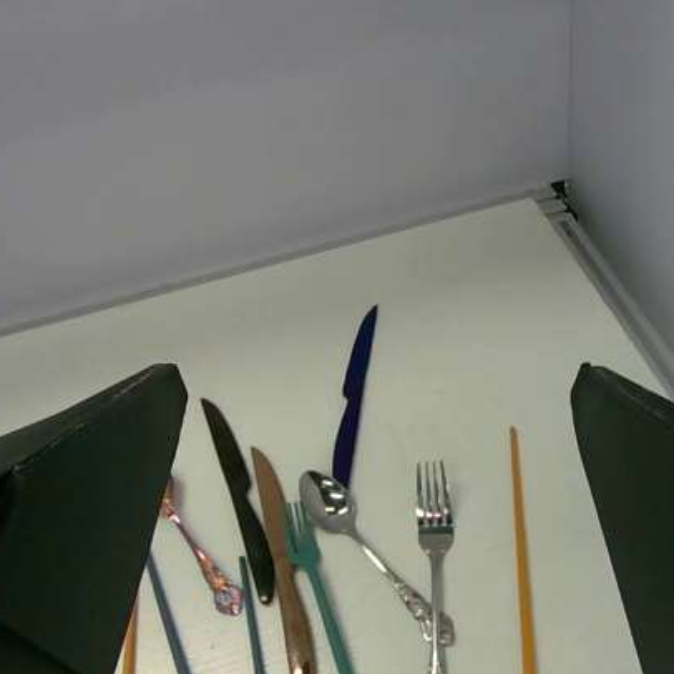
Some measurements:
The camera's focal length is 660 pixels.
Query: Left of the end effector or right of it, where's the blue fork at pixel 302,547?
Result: left
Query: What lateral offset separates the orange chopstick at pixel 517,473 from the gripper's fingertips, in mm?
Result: right: 110 mm
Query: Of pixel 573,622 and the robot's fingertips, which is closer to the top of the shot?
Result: the robot's fingertips
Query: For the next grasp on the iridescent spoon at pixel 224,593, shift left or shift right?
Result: left
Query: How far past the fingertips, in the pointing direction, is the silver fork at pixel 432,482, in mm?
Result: about 138 mm
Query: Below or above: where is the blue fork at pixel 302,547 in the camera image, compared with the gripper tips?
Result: below
